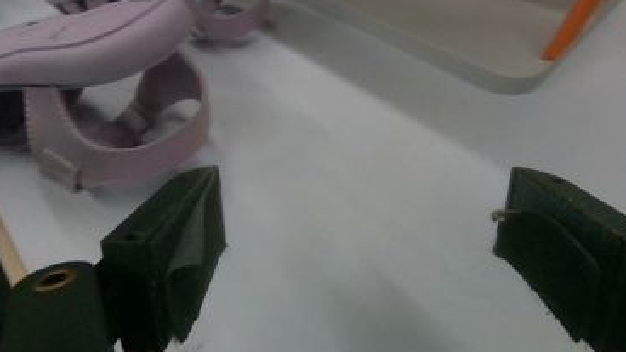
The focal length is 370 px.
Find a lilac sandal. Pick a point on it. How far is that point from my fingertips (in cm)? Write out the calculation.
Where the fingertips would meet: at (356, 181), depth ≈ 11.2 cm
Lilac sandal: at (53, 55), depth ≈ 12.5 cm
Ahead = object depth - fingertip depth = 12.5 - 11.2 = 1.3 cm
Right of the fingertips ≈ -10.2 cm
Down from the fingertips ≈ -4.2 cm
Distance = √(ahead² + right² + down²) = √(1.3² + (-10.2)² + (-4.2)²) = 11.1 cm
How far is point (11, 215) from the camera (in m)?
0.17
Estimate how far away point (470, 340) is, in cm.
13.1
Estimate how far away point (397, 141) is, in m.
0.19
